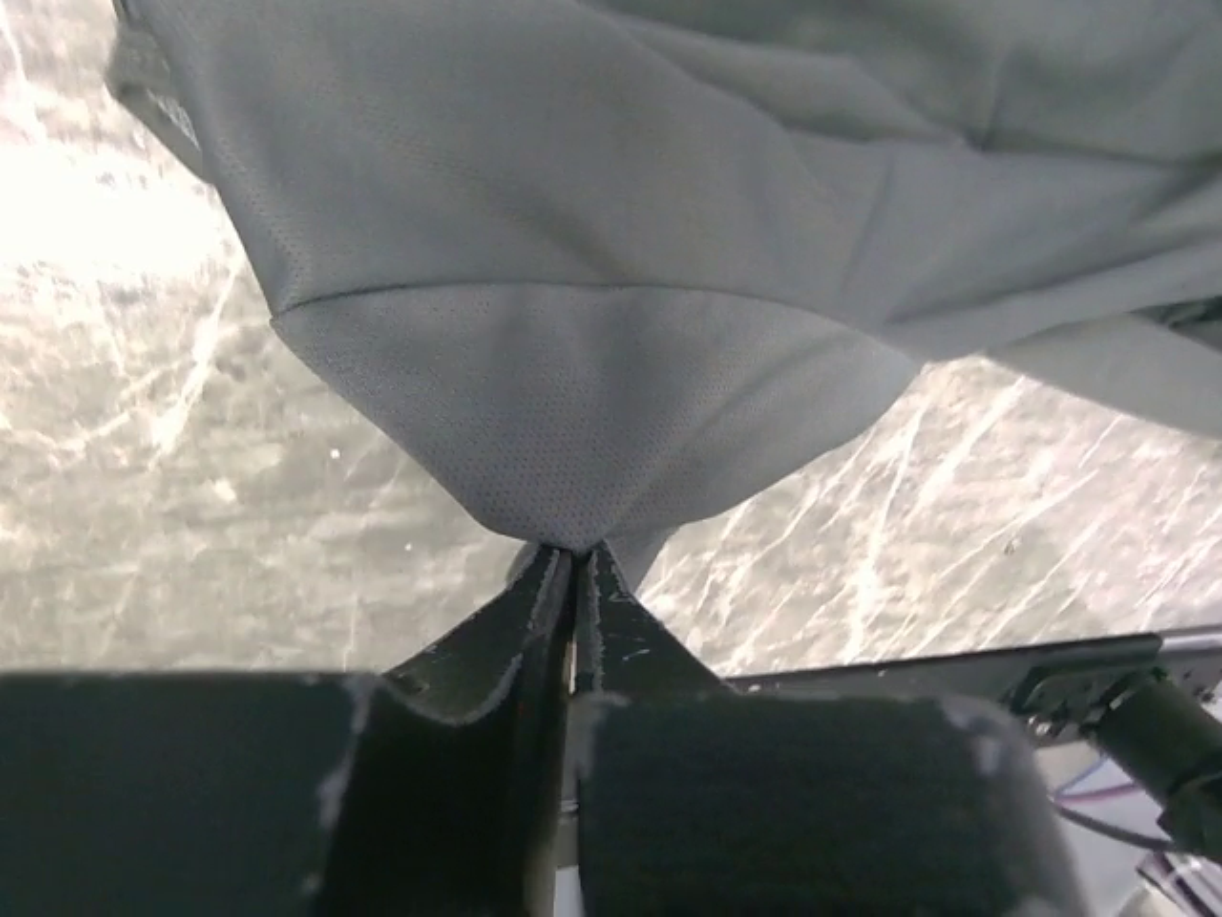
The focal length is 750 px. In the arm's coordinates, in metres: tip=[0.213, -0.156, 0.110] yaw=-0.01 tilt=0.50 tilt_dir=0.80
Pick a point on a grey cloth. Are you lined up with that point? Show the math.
Grey cloth: pixel (621, 253)
Where the gripper would land: (553, 506)
Offset right in the picture ≈ 0.041 m
Offset up in the picture ≈ 0.035 m
Picture right, in the arm's axes = (cos(yaw), sin(yaw)) = (cos(-0.01), sin(-0.01)) = (1.000, -0.010)
Picture up, in the arm's axes = (-sin(yaw), cos(yaw)) = (0.010, 1.000)
Move = offset right * picture right + offset up * picture up = 0.041 * (1.000, -0.010) + 0.035 * (0.010, 1.000) = (0.041, 0.035) m
Goal = tip + move = (0.213, -0.156) + (0.041, 0.035) = (0.254, -0.121) m
Distance to move = sqrt(0.041^2 + 0.035^2) = 0.054 m
Lined up (within 0.02 m)? 0.054 >= 0.02, so no
